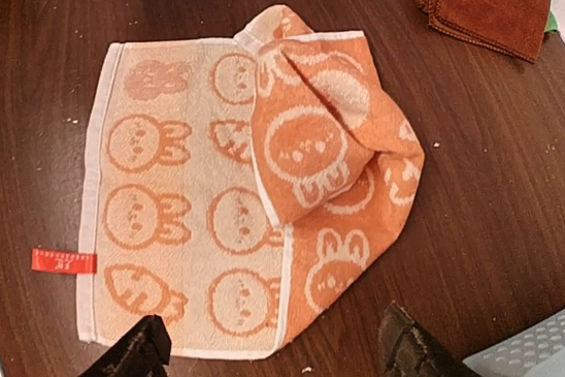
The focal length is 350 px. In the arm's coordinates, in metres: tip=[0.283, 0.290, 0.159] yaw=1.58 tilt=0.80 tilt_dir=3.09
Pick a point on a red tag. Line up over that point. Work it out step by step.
Red tag: pixel (45, 260)
Spot straight below the gripper: (261, 305)
Gap right in the image: about -0.157 m
Gap up in the image: about 0.020 m
Image right, in the arm's axes = (cos(yaw), sin(yaw)) = (cos(1.58), sin(1.58)) = (-0.009, 1.000)
Image up, in the arm's axes = (-sin(yaw), cos(yaw)) = (-1.000, -0.009)
Move = gap right * image right + gap up * image up = -0.157 * (-0.009, 1.000) + 0.020 * (-1.000, -0.009) = (-0.019, -0.157) m
Target = tip + move = (0.283, 0.290) + (-0.019, -0.157) = (0.264, 0.133) m
Distance to move = sqrt((-0.019)^2 + (-0.157)^2) = 0.158 m
Lined up to begin with (within 0.02 m)? 0.158 >= 0.02, so no
